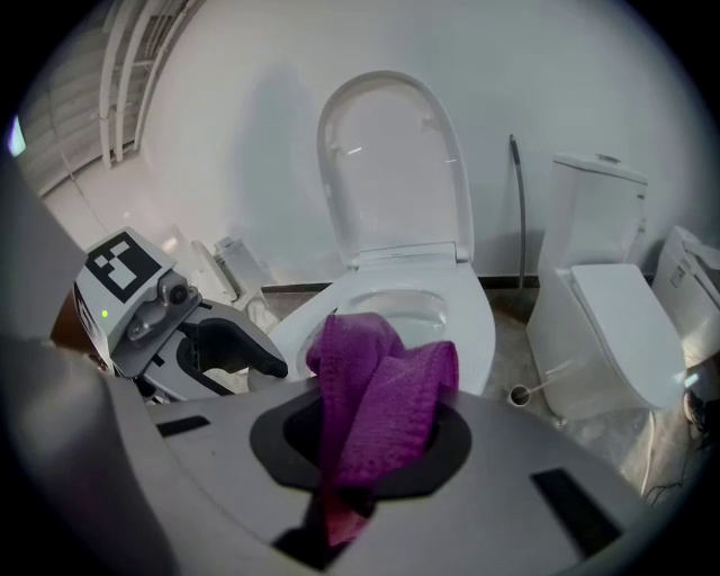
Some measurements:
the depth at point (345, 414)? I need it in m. 0.073
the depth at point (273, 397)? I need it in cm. 6.5
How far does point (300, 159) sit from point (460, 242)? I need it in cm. 86.3
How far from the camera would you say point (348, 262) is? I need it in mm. 584
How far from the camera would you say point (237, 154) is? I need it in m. 0.776
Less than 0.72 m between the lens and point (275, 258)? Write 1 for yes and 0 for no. 0
